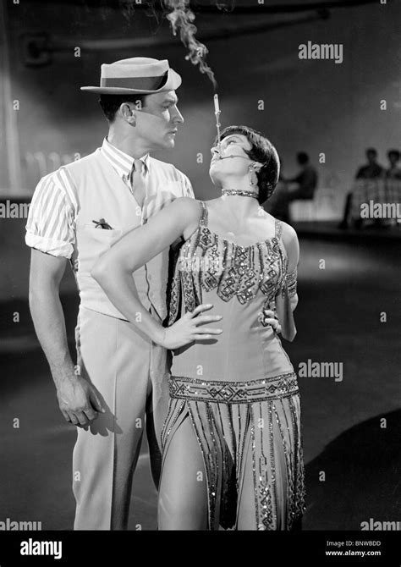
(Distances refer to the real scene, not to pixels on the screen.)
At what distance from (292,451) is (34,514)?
1403mm

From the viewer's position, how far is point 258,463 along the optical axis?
7.80 feet

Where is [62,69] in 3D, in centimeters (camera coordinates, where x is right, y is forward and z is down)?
(-60, 312, -93)

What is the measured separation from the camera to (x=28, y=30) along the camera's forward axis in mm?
3143

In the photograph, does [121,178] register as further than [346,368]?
No

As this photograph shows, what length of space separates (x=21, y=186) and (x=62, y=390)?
99cm

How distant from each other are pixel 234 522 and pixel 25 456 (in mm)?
1099

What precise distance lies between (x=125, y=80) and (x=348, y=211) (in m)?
1.19

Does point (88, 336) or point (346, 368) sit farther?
point (346, 368)

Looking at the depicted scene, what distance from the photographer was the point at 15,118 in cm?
314

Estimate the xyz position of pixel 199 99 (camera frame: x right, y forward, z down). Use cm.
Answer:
(-1, 315, -81)

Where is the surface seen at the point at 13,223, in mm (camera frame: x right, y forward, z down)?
(-822, 3156, -263)

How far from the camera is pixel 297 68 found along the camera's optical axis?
3.21 metres

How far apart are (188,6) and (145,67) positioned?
0.65 m

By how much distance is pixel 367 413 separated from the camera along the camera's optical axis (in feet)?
10.8

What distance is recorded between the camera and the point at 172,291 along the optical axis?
8.47ft

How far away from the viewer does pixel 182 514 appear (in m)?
2.39

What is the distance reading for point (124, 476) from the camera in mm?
2730

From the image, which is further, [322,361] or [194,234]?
[322,361]

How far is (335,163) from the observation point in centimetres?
323

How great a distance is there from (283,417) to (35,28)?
1995 mm
